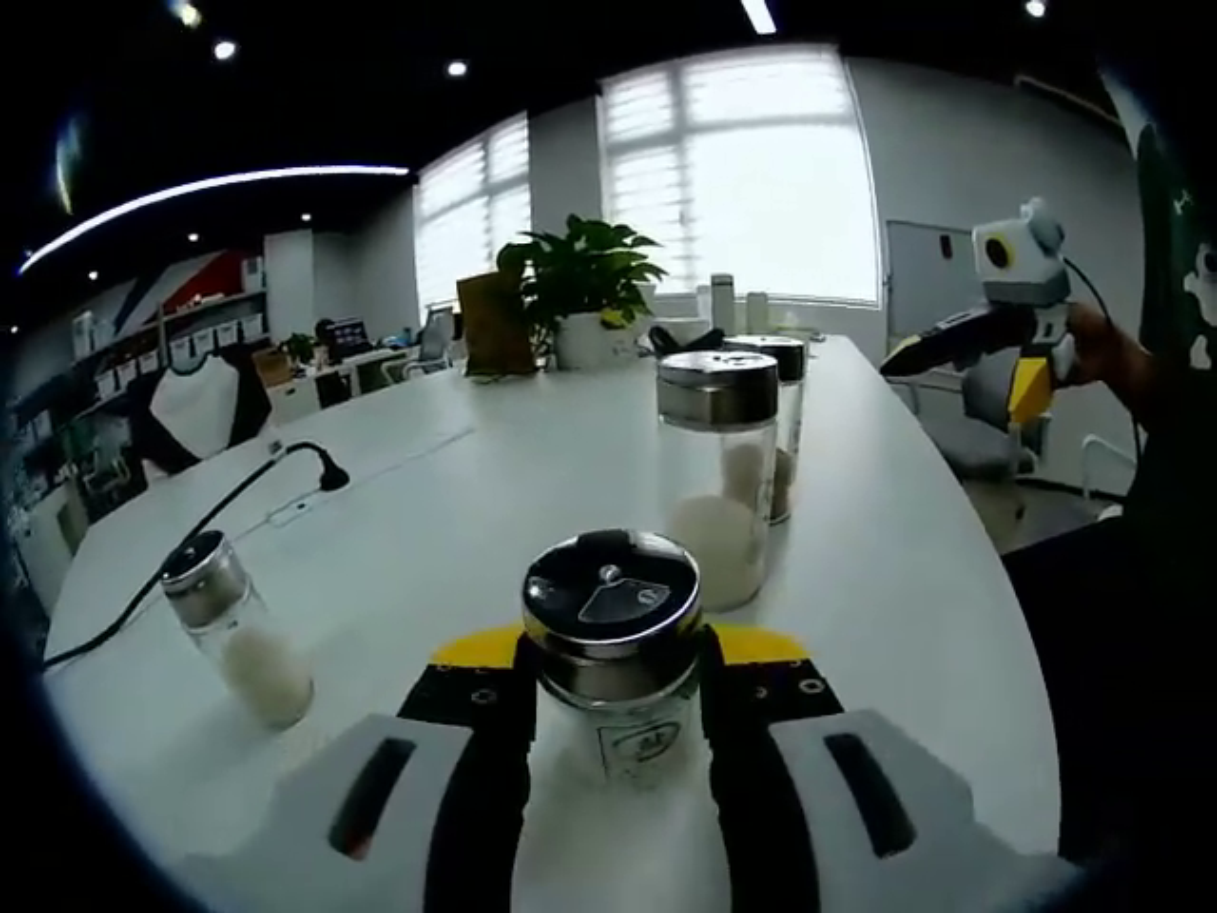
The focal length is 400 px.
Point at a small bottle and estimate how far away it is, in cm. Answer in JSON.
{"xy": [715, 394], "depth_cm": 14.7}
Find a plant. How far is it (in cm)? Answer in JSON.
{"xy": [590, 271], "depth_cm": 79.4}
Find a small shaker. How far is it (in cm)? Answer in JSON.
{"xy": [611, 594], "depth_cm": 8.5}
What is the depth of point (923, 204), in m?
1.392
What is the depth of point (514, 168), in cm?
261.8
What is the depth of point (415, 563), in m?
0.234
